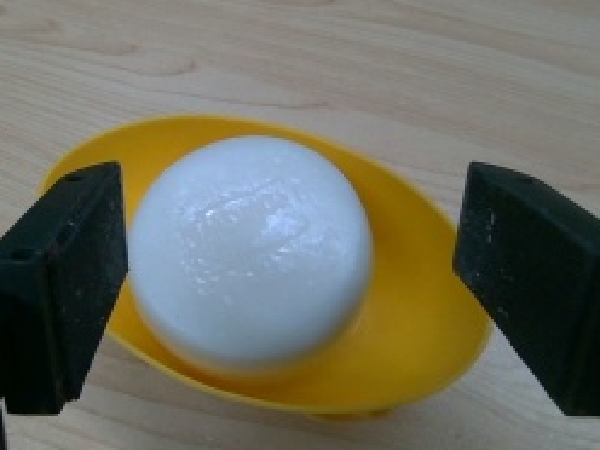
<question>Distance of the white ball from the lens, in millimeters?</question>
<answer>About 132 mm from the camera.</answer>
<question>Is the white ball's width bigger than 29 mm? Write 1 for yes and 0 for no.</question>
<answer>1</answer>
